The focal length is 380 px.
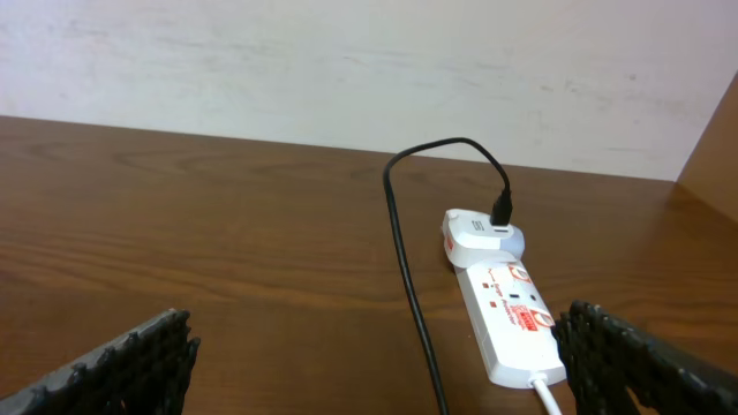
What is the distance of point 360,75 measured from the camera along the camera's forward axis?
56.6 centimetres

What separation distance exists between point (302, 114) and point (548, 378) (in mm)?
484

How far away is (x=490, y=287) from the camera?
331mm

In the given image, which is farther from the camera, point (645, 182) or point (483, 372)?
point (645, 182)

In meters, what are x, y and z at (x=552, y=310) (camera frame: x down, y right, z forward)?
(0.099, 0.176, 0.349)

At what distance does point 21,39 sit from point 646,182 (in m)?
1.000

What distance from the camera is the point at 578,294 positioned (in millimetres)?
373

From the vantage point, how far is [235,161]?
542mm

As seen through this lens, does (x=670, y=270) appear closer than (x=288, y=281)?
No

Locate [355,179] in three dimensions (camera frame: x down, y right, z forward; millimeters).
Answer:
(-37, -14, 529)

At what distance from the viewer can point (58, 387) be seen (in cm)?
6.2

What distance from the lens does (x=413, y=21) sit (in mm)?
528

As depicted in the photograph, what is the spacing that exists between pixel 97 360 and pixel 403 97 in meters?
0.562

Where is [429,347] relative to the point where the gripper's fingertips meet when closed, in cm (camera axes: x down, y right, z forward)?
(7.7, 5.0, 19.8)

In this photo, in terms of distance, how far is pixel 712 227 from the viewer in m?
0.525

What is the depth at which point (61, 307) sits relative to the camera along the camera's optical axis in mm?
295

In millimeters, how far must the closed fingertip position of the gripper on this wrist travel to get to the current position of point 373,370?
197

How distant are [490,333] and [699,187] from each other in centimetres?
58.3

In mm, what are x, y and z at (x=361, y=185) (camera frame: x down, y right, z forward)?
(-28, -6, 516)

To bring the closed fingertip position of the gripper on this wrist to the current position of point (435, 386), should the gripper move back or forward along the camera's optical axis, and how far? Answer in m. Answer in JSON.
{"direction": "forward", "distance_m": 0.172}

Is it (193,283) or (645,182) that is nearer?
(193,283)

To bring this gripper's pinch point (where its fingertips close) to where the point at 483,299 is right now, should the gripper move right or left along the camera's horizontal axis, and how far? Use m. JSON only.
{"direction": "right", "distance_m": 0.101}

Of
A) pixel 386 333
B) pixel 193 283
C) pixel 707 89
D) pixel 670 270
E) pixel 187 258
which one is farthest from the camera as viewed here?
pixel 707 89

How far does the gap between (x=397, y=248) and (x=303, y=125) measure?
0.305m

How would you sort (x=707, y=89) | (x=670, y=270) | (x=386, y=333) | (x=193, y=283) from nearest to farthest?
1. (x=386, y=333)
2. (x=193, y=283)
3. (x=670, y=270)
4. (x=707, y=89)

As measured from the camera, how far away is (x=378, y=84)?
57.4cm
